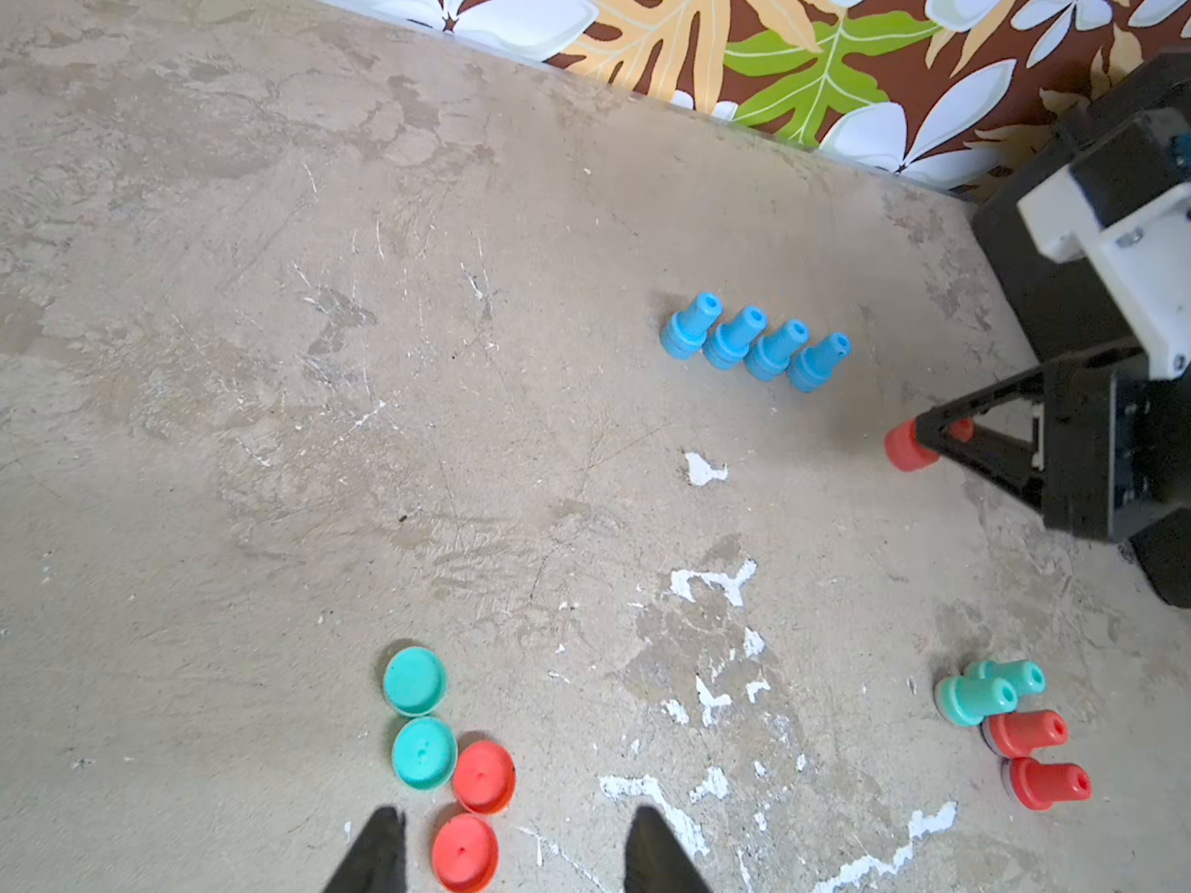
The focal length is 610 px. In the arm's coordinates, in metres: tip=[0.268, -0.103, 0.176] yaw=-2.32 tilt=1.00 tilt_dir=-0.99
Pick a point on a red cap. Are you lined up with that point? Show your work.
Red cap: pixel (483, 782)
Spot straight below the gripper: (370, 843)
Gap right in the picture ~ 0.043 m
Gap up in the picture ~ 0.021 m
Picture right, in the arm's axes = (cos(yaw), sin(yaw)) = (cos(-2.32), sin(-2.32)) = (-0.681, -0.732)
Picture up, in the arm's axes = (-sin(yaw), cos(yaw)) = (0.732, -0.681)
Move = gap right * picture right + gap up * picture up = 0.043 * (-0.681, -0.732) + 0.021 * (0.732, -0.681) = (-0.014, -0.046) m
New position = tip + move = (0.268, -0.103) + (-0.014, -0.046) = (0.254, -0.149) m
Distance to move = sqrt((-0.014)**2 + (-0.046)**2) = 0.048 m
Lined up (within 0.02 m)? 0.048 >= 0.02, so no
